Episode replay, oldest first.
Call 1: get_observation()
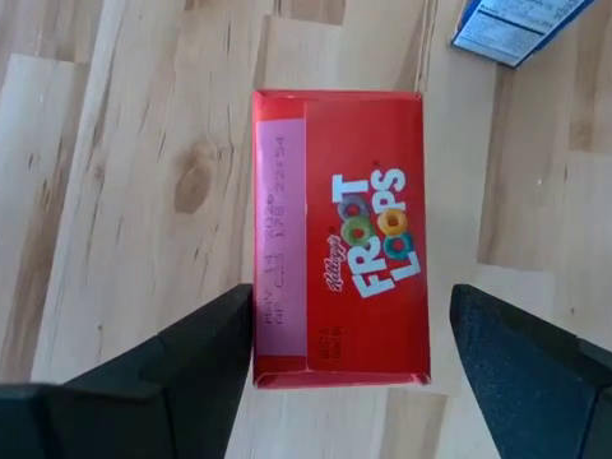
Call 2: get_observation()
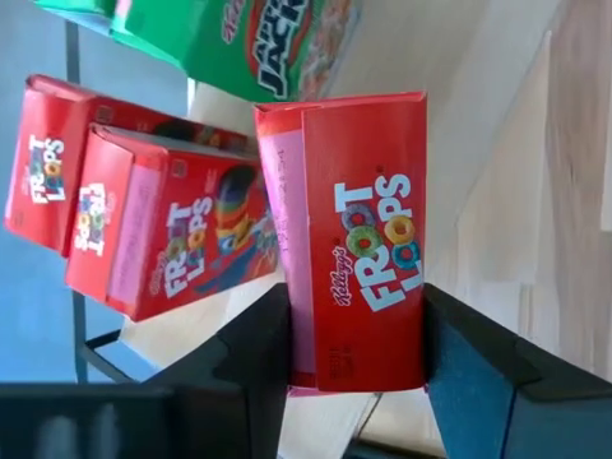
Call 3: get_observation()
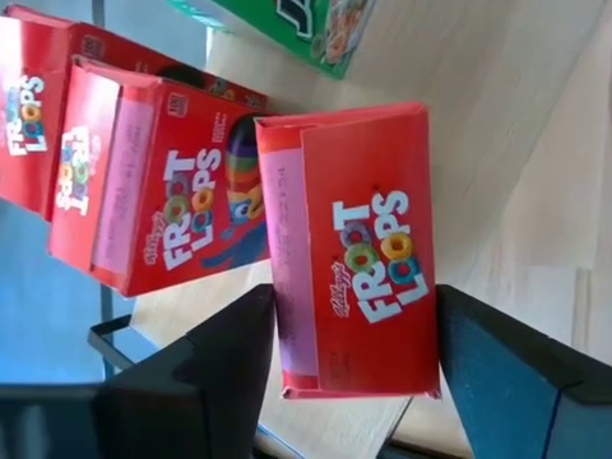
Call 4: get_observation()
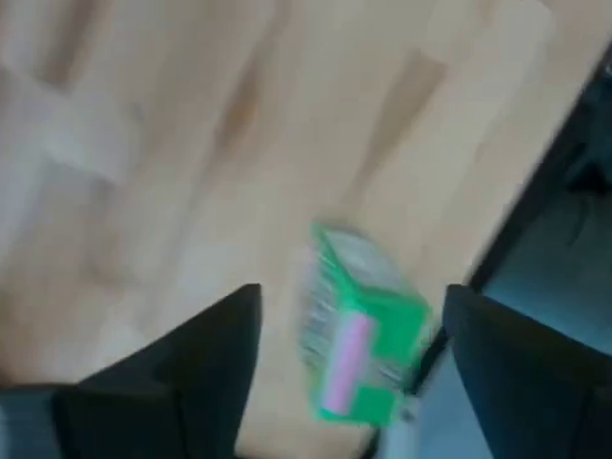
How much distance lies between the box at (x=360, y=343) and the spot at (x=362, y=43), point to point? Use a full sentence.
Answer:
The distance separating the box at (x=360, y=343) and the spot at (x=362, y=43) is roughly 19.4 cm.
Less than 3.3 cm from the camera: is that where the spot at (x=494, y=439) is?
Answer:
No.
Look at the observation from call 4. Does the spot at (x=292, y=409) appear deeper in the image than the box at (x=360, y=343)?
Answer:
Yes.
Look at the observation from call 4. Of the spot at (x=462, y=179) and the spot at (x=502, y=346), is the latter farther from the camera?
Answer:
No.
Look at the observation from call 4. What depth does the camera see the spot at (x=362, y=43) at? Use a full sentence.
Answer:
Seen from the camera, the spot at (x=362, y=43) lies at a depth of 27.3 cm.
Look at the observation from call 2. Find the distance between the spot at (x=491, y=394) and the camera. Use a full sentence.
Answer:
The range from the camera to the spot at (x=491, y=394) is 6.6 cm.
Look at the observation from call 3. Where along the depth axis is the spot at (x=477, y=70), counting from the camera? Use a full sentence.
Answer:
The range from the camera to the spot at (x=477, y=70) is 19.2 cm.
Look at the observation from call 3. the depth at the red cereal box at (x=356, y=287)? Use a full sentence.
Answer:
From the lens, the red cereal box at (x=356, y=287) is about 9.5 cm away.
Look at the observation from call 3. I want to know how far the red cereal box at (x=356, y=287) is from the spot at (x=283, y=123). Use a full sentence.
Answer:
Measured point to point, the red cereal box at (x=356, y=287) and the spot at (x=283, y=123) are 4.1 cm apart.
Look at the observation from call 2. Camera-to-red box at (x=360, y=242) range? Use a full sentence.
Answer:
The red box at (x=360, y=242) lies at roughly 8.8 cm from the camera.
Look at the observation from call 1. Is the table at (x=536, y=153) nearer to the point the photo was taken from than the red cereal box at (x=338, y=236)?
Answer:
No.
